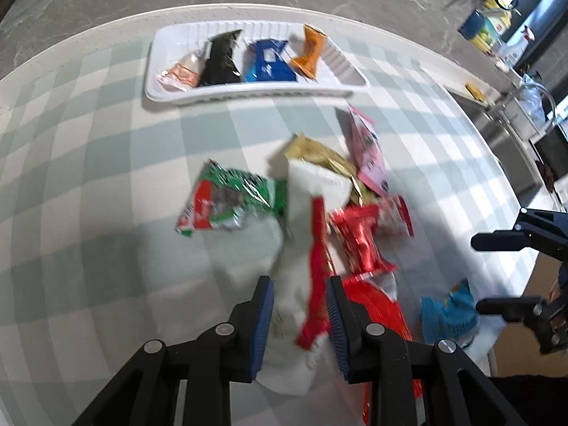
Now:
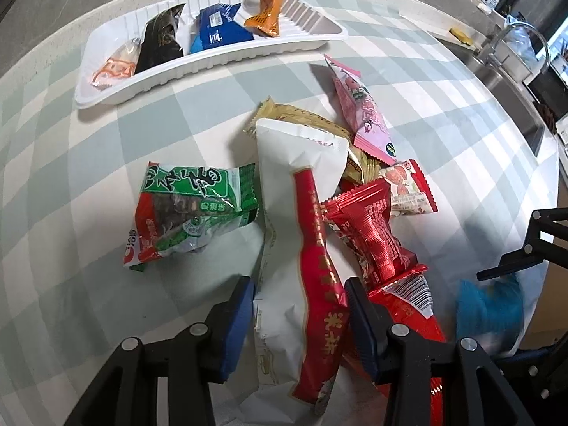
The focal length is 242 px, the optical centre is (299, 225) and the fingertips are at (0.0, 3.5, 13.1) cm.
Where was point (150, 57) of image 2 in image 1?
[213, 74]
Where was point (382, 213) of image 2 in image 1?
[371, 226]
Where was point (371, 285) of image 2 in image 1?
[355, 274]
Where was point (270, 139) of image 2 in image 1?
[298, 173]
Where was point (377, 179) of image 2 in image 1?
[371, 205]
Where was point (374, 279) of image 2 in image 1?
[358, 270]
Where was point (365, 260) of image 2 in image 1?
[353, 257]
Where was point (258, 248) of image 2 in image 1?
[280, 244]
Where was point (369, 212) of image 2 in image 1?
[362, 223]
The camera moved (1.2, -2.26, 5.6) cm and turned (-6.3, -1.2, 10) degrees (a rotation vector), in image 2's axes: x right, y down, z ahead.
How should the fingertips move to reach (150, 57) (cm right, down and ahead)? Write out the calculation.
Same point in image 1: (213, 74)
Lens distortion: too large to triangulate
Estimated depth ≈ 14.6 cm
Right of the camera ≈ -13.3 cm
Down from the camera ≈ -15.1 cm
From the fingertips = (right, down, depth) - fingertips = (-13.3, -15.1, 14.6) - (0.0, 3.5, 13.1) = (-13.3, -18.6, 1.5) cm
Is that point where the fingertips would close? no
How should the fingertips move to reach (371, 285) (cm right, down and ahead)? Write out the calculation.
Same point in image 1: (355, 274)
Lens distortion: small
Corrected for the turn = (355, 274) rotated by (6.3, 1.2, -10) degrees = (365, 236)
Disparity in y = 236 - 285 = -49 px
Pixels from centre = 236 - 225 = 11 px
Depth = (focal length * move down - pixels from centre * move ahead) / disparity = (242 * (-2.26) - 11 * 5.6) / (-49) = (-546.92 - 61.6) / (-49) = -608.52 / (-49) = 12.4 cm
Right of the camera ≈ 3.9 cm
Down from the camera ≈ 3.2 cm
From the fingertips = (right, down, depth) - fingertips = (3.9, 3.2, 12.4) - (0.0, 3.5, 13.1) = (3.9, -0.3, -0.7) cm
Is that point where the fingertips would close? maybe
